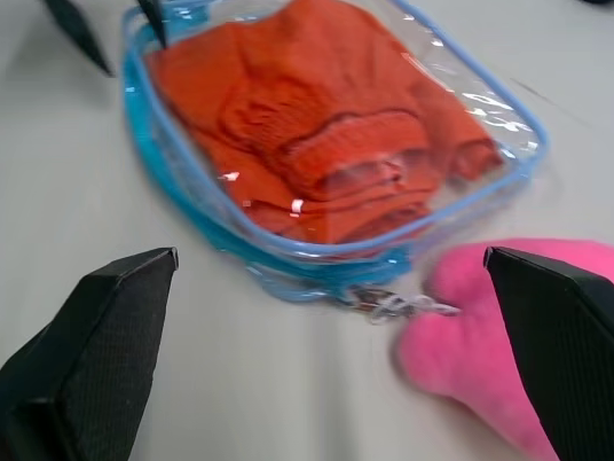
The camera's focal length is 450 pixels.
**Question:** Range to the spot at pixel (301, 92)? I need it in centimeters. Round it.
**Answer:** 26 centimeters.

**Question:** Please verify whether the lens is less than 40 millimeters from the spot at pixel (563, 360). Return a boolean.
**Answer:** False

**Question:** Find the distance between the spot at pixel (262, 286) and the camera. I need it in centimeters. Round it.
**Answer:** 22 centimeters.

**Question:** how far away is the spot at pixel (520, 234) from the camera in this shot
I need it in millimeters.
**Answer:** 245 millimeters.

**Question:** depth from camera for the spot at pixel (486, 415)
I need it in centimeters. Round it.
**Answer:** 17 centimeters.

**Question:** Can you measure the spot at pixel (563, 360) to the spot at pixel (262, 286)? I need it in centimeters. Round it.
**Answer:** 16 centimeters.

